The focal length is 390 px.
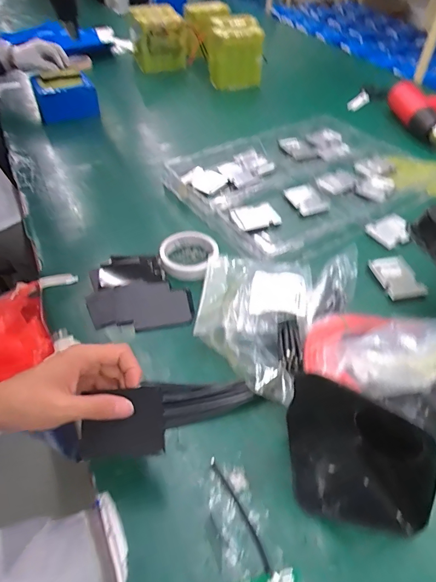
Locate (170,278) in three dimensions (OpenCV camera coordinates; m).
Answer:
(-0.074, -0.020, 0.595)

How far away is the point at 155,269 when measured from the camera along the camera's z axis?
0.603 metres

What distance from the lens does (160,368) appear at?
0.501m

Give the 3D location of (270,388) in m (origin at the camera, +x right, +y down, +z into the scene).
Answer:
(0.060, 0.112, 0.440)

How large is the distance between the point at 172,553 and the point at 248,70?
3.952 ft

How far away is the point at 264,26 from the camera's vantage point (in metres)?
1.878

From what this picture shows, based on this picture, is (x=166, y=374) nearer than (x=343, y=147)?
Yes

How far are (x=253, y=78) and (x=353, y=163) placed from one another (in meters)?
0.578

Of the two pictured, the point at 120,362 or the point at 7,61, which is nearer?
the point at 120,362

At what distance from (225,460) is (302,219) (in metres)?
0.467

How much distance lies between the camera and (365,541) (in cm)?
35.7

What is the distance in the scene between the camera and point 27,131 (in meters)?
1.002

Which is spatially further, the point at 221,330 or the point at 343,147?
the point at 343,147

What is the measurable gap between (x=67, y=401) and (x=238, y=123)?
1265mm

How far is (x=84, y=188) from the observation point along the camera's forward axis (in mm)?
818

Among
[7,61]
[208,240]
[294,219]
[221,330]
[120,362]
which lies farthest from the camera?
[7,61]

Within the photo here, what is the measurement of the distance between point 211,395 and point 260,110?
3.894 feet

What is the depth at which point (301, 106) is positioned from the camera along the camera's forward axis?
1.358 m

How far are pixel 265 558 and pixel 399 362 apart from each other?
21.3 cm

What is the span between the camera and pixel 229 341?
0.485 metres

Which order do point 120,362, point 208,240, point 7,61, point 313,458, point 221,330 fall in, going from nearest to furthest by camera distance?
point 120,362 → point 313,458 → point 221,330 → point 208,240 → point 7,61

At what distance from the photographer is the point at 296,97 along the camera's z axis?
139.9cm

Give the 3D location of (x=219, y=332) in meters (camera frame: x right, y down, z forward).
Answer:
(0.002, 0.053, 0.485)
